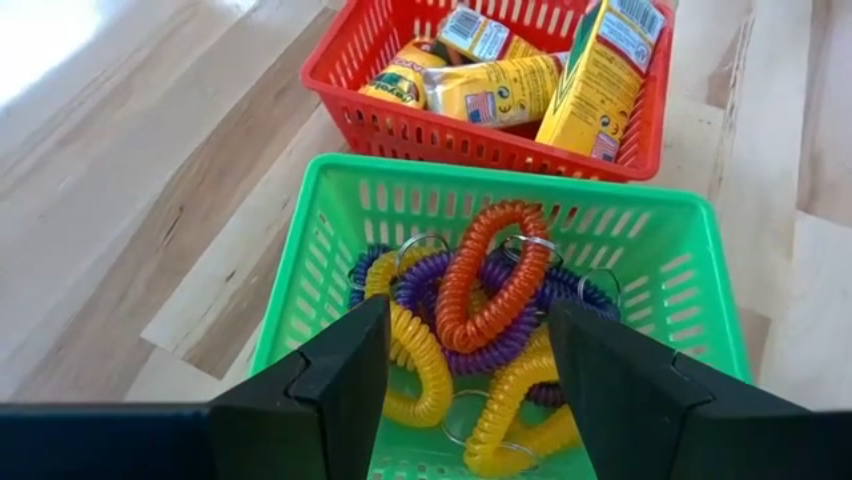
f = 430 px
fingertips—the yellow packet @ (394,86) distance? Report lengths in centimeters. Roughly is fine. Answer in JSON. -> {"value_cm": 13}
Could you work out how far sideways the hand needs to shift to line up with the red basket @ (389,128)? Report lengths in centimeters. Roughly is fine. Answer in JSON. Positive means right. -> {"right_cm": -3}
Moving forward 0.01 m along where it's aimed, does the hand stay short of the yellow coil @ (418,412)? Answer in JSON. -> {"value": true}
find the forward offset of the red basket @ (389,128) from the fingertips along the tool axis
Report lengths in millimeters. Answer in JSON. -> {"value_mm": 108}
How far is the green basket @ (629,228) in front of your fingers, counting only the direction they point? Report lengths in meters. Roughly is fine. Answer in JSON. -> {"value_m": 0.07}
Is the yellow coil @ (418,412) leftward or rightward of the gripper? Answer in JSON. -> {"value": "left"}
